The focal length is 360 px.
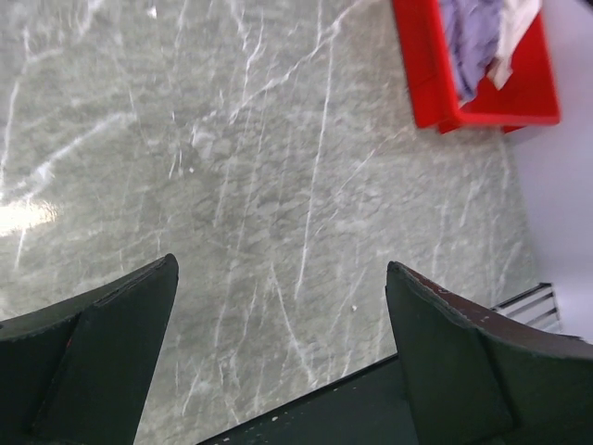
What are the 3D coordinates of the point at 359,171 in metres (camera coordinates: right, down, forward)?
(0.083, -0.069, 0.464)

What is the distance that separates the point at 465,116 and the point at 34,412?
501 millimetres

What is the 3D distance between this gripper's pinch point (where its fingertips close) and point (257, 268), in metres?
0.234

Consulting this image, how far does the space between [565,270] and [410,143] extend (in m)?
0.396

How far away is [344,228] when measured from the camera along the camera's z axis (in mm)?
442

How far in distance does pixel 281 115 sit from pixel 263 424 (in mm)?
330

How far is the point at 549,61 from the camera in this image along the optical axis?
60.2 cm

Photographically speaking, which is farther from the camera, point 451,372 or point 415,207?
point 415,207

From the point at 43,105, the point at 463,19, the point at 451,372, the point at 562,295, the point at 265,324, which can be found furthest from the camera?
the point at 562,295

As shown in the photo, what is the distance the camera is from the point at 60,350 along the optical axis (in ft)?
0.251

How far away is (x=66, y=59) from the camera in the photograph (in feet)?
1.017

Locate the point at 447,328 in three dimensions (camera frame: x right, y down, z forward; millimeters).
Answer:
(38, 26, 90)

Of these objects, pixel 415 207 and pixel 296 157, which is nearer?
pixel 296 157

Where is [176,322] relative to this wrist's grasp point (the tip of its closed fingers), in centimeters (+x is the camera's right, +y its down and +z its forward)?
(-10.4, 7.2, 18.4)

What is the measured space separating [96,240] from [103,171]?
2.37 inches

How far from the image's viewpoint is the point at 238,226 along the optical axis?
1.227ft

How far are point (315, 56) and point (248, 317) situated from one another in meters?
0.321

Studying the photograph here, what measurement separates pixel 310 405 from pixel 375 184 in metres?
0.276

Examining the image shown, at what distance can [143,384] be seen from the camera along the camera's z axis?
118 mm

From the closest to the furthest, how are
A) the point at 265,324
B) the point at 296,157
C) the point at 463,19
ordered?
1. the point at 265,324
2. the point at 296,157
3. the point at 463,19

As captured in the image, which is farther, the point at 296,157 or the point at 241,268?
the point at 296,157

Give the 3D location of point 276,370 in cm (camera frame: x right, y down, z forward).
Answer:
(-1.9, 15.2, 37.9)

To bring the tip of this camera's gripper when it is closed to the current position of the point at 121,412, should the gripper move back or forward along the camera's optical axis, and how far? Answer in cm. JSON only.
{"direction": "back", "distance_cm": 4.6}

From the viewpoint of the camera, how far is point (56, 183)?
29.8 cm

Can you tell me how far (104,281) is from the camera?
308 millimetres

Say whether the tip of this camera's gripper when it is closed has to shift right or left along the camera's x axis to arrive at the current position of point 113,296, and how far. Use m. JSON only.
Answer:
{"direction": "left", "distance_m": 0.045}

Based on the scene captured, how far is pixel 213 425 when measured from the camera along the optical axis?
13.42 inches
